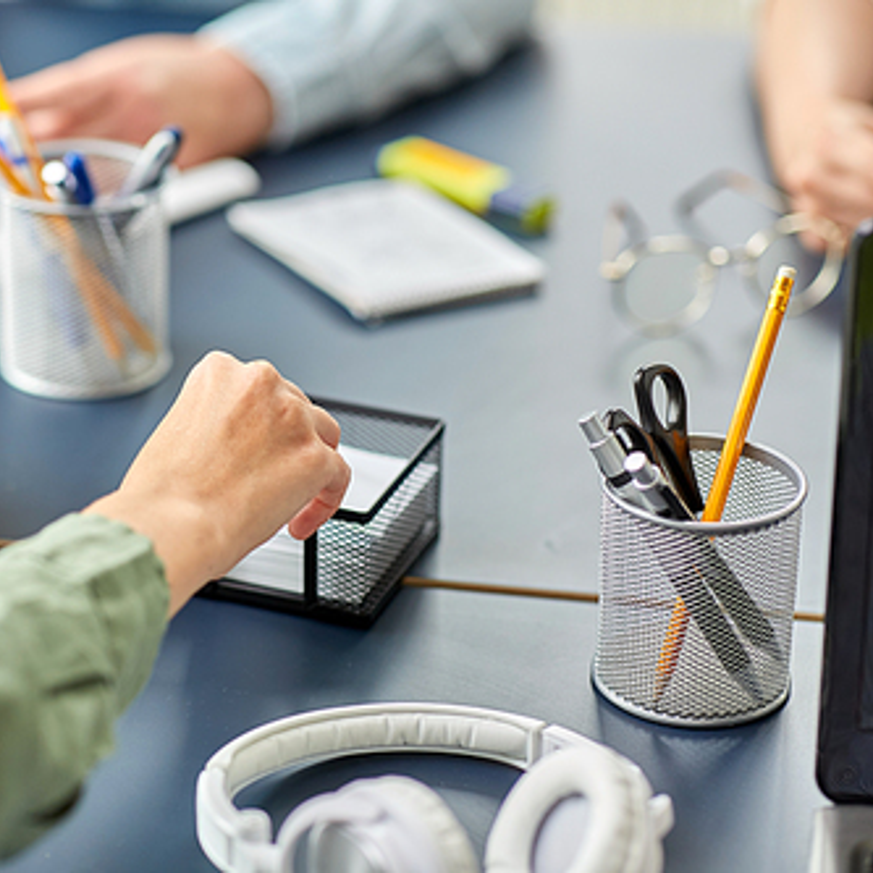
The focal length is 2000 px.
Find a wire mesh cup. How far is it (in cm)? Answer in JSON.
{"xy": [703, 599], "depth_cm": 75.3}
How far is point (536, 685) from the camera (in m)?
0.808
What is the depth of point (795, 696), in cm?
79.7
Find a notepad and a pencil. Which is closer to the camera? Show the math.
Notepad: at (386, 247), depth ~ 116.8 cm
Pencil: at (727, 457), depth ~ 77.6 cm
Depths: 77.6 < 116.8
Closer: pencil
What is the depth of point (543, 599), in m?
0.863
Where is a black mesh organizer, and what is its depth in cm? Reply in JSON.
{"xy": [355, 536], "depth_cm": 83.3}
